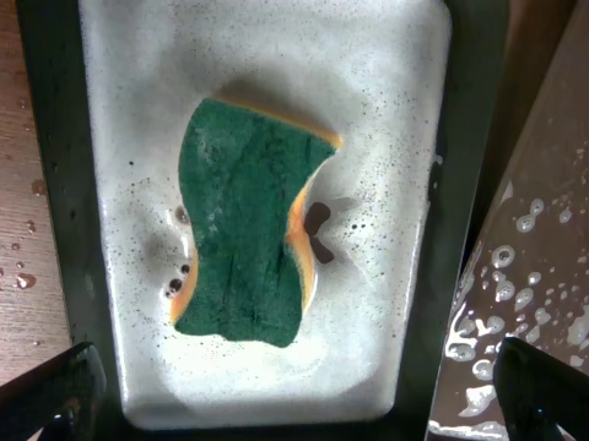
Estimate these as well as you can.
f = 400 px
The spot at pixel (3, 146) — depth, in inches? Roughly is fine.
That's 8 in.
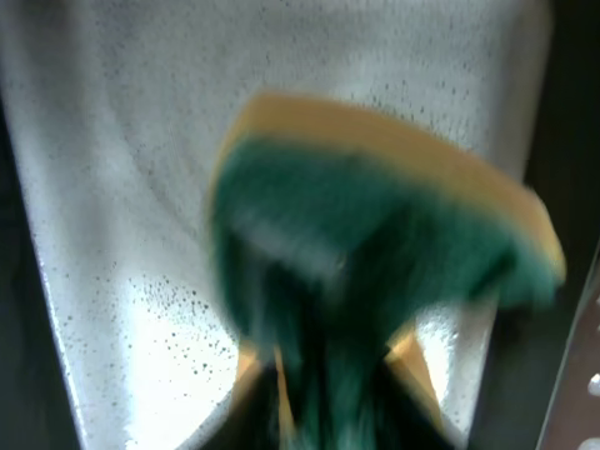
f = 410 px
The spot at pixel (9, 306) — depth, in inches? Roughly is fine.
That's 6 in.
